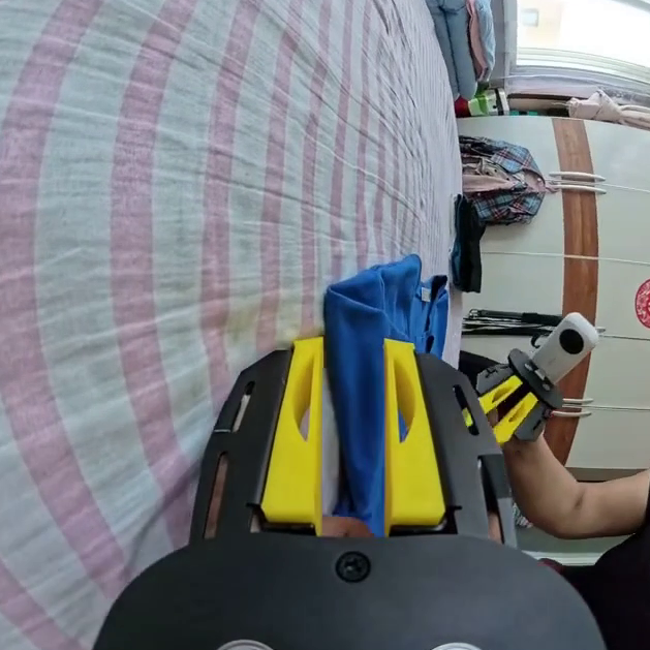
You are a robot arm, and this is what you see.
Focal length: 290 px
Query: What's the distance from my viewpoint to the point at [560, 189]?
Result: 2.68 metres
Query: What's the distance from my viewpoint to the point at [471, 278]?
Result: 1.64 metres
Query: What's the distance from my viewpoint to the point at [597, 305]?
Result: 2.63 metres
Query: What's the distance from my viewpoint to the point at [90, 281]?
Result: 0.13 metres
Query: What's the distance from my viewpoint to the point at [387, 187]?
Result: 0.55 metres
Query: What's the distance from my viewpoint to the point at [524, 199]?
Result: 2.73 metres
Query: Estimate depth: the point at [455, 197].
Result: 1.74 metres
